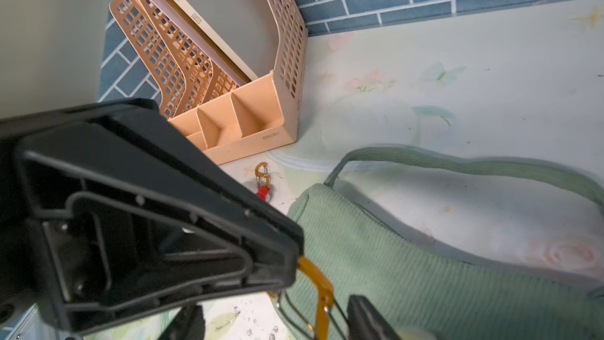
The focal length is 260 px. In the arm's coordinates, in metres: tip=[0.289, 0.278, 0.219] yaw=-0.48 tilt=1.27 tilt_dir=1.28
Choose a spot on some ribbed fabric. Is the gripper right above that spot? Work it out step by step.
Ribbed fabric: pixel (524, 329)
Spot straight below the gripper: (270, 308)
Error right in the image: about 0.100 m
Error up in the image: about 0.020 m, after correcting for the viewing angle (in raw pixels, the point is below the landing spot)
Image right, in the arm's axes = (cos(yaw), sin(yaw)) = (cos(-0.48), sin(-0.48)) = (0.887, -0.462)
Image up, in the arm's axes = (-sin(yaw), cos(yaw)) = (0.462, 0.887)
Move = error right * image right + error up * image up = 0.100 * (0.887, -0.462) + 0.020 * (0.462, 0.887) = (0.098, -0.028) m
New position = tip + move = (0.289, 0.278) + (0.098, -0.028) = (0.387, 0.250) m
Distance to move = sqrt(0.098^2 + (-0.028)^2) = 0.102 m
Lined up (within 0.02 m)? 0.102 >= 0.02, so no
